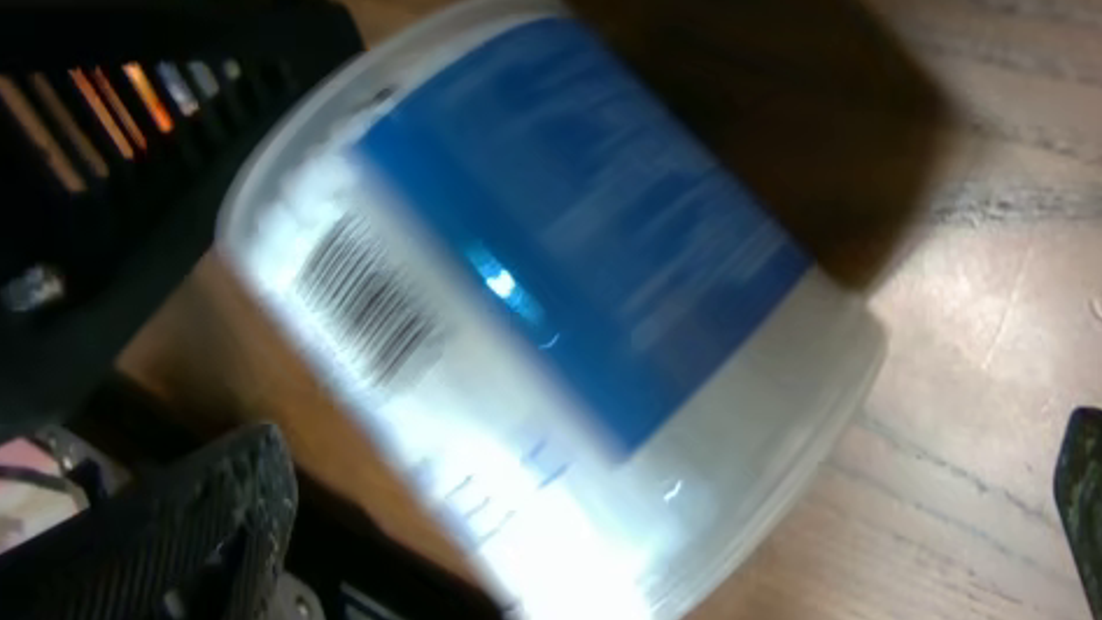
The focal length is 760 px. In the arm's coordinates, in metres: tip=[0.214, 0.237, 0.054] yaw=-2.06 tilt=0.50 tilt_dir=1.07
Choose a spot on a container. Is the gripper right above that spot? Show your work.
Container: pixel (583, 339)
Going straight down, the gripper lands at: (699, 431)
Error right in the image ≈ -0.016 m
Error up in the image ≈ 0.011 m
Image right, in the arm's axes = (cos(yaw), sin(yaw)) = (cos(-2.06), sin(-2.06)) = (-0.470, -0.883)
Image up, in the arm's axes = (-sin(yaw), cos(yaw)) = (0.883, -0.470)
Move = error right × image right + error up × image up = -0.016 × (-0.470, -0.883) + 0.011 × (0.883, -0.470) = (0.017, 0.009) m
New position = tip + move = (0.214, 0.237) + (0.017, 0.009) = (0.231, 0.246) m
Distance to move = √(0.017² + 0.009²) = 0.019 m
Lined up (within 0.02 m)? 0.019 < 0.02, so yes
